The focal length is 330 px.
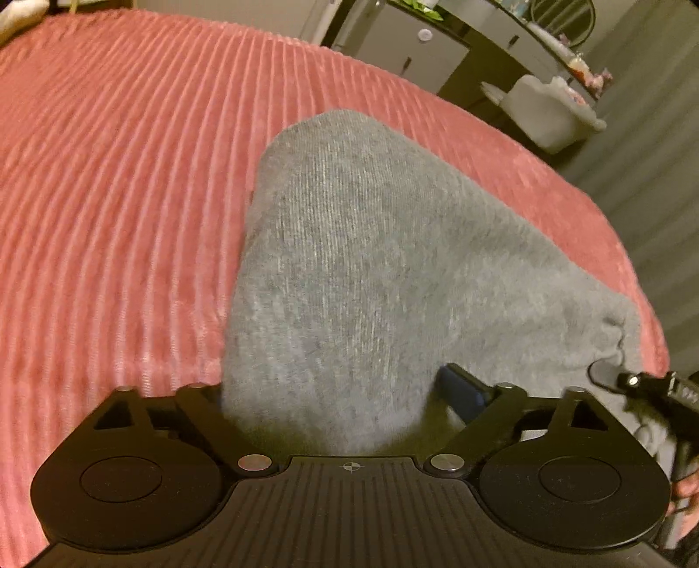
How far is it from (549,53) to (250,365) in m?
1.624

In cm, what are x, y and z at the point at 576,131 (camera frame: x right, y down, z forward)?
(95.3, -67.1, 102.8)

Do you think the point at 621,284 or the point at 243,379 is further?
the point at 621,284

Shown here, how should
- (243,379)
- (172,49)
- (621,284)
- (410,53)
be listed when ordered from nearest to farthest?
(243,379), (172,49), (621,284), (410,53)

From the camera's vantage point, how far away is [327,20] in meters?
1.063

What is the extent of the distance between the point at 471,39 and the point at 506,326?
1416mm

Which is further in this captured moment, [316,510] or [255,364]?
[255,364]

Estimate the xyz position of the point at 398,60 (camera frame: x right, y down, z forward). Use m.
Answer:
(0.189, -0.929, 1.088)

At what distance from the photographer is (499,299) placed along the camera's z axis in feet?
0.537

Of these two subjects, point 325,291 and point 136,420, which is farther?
point 325,291

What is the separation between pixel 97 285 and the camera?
12.4 centimetres

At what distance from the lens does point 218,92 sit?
0.735 feet

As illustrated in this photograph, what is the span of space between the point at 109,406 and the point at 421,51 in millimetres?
1430

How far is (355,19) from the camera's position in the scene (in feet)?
3.410

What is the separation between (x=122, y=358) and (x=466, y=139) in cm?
43.3

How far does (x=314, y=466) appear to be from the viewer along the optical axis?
0.201 ft

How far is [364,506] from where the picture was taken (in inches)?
1.97

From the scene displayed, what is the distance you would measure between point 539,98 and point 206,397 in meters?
1.436

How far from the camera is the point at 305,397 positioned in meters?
0.106

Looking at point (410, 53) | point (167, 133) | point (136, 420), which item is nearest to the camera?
point (136, 420)

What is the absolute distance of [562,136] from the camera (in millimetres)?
1075

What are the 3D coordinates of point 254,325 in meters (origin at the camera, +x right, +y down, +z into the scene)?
(-0.033, 0.012, 0.109)

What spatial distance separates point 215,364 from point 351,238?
8.1 cm
